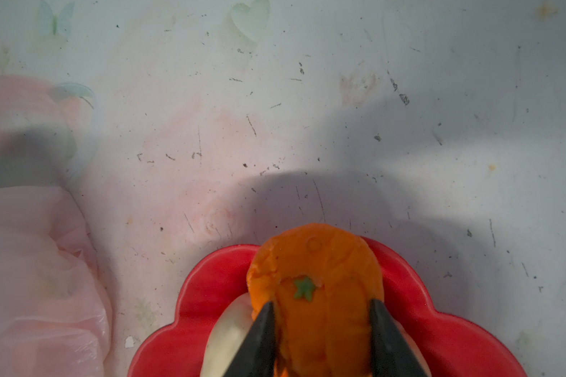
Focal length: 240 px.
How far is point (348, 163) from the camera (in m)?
0.187
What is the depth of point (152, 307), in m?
0.219
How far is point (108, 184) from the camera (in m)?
0.222
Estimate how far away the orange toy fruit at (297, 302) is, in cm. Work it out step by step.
Real size ≈ 4.3 cm
Edge pixels: (251, 302), (369, 302)
Size in the image = 369 - 251 = 118 px
Depth = focal length * real size / size in the image = 240 * 4.3 / 118 = 8.7 cm
